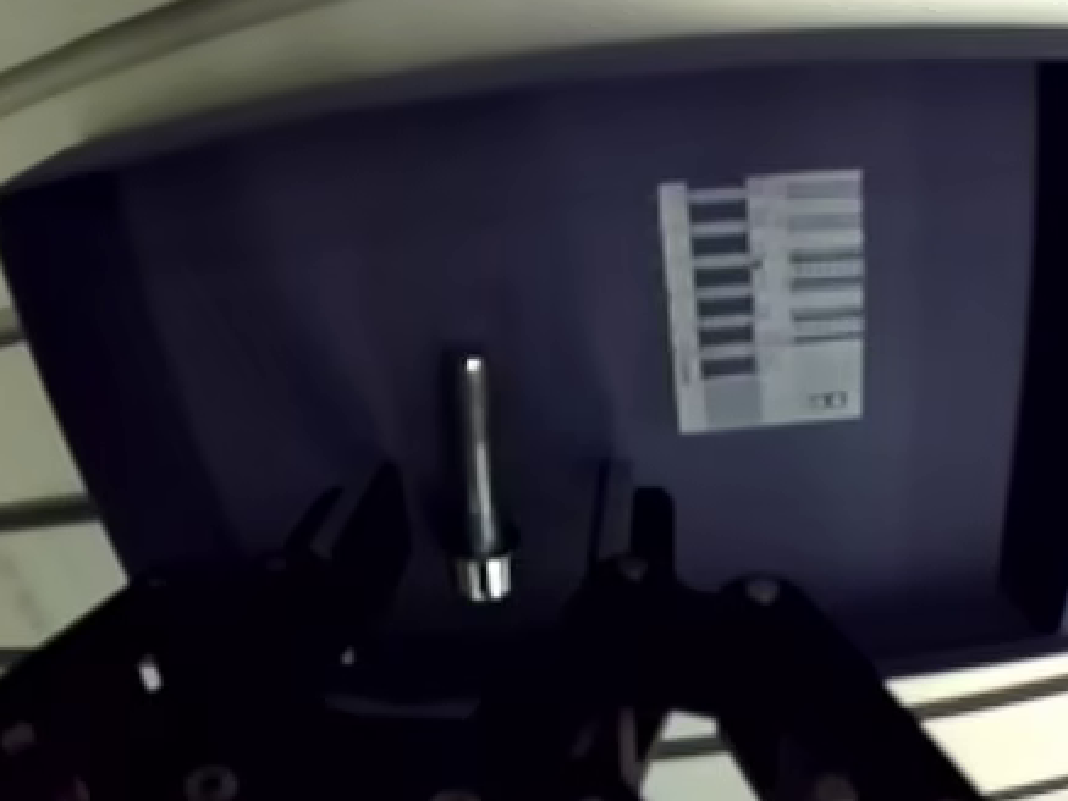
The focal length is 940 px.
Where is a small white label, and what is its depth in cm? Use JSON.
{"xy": [758, 235], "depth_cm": 16.3}
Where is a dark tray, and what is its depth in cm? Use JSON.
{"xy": [262, 252], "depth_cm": 16.2}
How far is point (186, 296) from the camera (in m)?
0.166
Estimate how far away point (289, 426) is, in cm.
18.1
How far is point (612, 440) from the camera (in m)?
0.183
